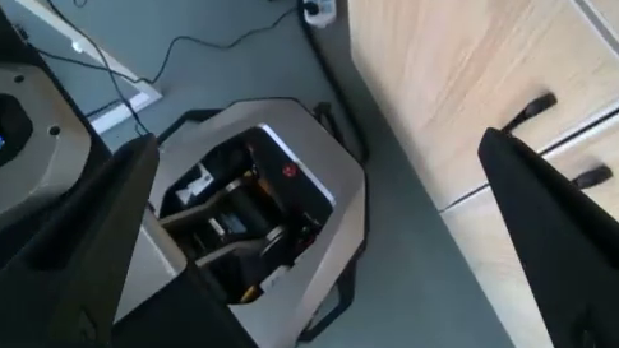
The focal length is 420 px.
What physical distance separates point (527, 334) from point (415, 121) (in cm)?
43.4

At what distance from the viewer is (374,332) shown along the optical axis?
106.6cm

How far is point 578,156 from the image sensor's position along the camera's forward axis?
14.49 inches

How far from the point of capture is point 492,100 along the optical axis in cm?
46.2

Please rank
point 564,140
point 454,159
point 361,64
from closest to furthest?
1. point 564,140
2. point 454,159
3. point 361,64

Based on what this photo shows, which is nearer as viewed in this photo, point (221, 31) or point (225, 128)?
point (225, 128)

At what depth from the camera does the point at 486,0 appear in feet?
1.252

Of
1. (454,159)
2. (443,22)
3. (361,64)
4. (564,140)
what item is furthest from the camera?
(361,64)

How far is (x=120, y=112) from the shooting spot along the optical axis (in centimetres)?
123.9

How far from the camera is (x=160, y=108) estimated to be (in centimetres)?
123.8

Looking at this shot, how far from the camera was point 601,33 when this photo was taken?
0.920ft

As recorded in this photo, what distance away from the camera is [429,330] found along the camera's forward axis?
3.499 feet

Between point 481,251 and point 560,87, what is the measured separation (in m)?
0.501

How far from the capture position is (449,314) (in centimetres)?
106.3

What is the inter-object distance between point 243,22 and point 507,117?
1001mm

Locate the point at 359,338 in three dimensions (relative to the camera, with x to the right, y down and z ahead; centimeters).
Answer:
(12.3, 41.0, 106.1)

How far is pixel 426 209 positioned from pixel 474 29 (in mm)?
718

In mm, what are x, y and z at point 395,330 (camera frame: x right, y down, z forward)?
(212, 392, 1068)

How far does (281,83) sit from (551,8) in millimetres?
901

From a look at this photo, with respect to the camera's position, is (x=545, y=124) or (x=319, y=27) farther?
(x=319, y=27)

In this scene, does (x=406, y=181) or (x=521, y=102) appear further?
(x=406, y=181)

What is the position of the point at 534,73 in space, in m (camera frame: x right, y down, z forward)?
(0.195, -0.088, 0.370)

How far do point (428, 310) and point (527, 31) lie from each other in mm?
863
